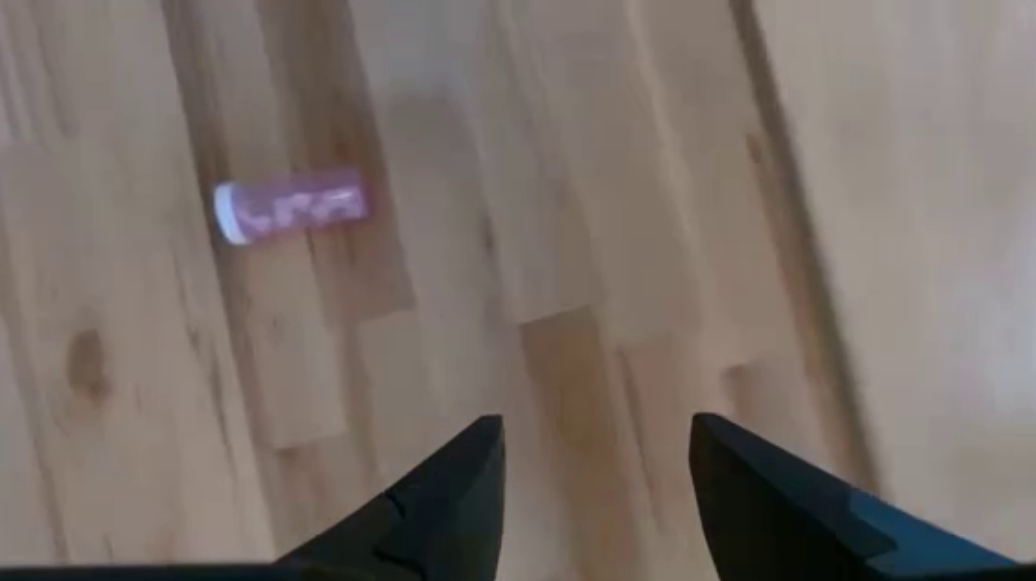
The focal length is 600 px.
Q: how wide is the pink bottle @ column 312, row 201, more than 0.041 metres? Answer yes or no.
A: No.
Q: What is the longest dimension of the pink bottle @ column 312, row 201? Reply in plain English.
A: Maybe 0.065 metres.
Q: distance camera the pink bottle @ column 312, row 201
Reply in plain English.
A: The pink bottle @ column 312, row 201 sits about 0.282 metres away.
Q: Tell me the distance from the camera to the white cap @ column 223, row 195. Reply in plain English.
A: Around 0.267 metres.
